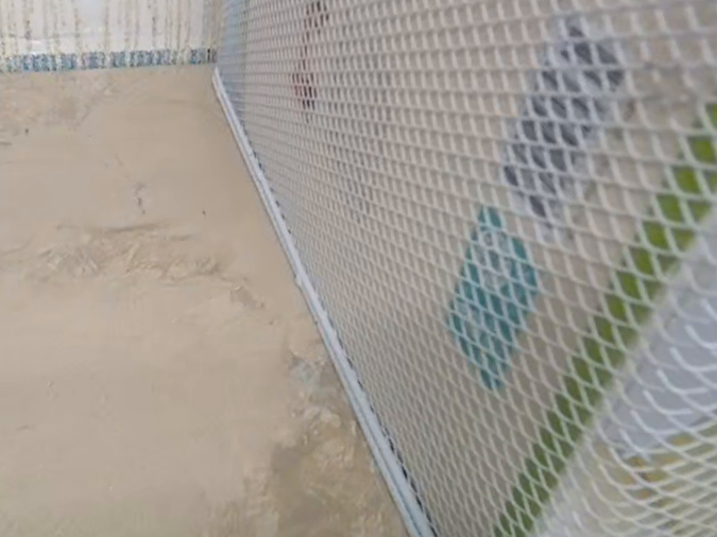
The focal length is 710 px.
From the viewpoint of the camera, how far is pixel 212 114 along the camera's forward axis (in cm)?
40.7

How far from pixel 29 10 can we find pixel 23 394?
11.46 inches

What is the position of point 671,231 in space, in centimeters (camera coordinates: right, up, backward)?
(4.9, 0.6, -13.4)

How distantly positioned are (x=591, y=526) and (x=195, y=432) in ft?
0.407

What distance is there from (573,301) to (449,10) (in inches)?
3.03

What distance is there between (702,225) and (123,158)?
0.289 meters

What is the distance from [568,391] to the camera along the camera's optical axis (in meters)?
0.161

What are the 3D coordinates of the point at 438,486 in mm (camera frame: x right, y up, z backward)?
(20, -58, -217)

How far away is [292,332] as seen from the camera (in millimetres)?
286

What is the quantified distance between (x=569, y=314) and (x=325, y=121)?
5.46 inches

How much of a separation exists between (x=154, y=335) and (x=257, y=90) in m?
0.136

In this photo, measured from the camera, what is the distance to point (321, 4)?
26.5cm

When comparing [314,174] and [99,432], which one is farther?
[314,174]

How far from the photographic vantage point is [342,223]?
26.2cm

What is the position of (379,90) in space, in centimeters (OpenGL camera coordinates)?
(0.4, 5.1, -22.6)

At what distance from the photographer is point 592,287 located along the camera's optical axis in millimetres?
151

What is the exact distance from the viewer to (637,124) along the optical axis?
13.7 cm

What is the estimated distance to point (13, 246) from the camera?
0.287 m

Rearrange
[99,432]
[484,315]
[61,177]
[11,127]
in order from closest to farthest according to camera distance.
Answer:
[484,315], [99,432], [61,177], [11,127]

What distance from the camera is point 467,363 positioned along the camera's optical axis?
19.3cm

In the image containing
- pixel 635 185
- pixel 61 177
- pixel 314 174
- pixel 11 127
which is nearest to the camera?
pixel 635 185
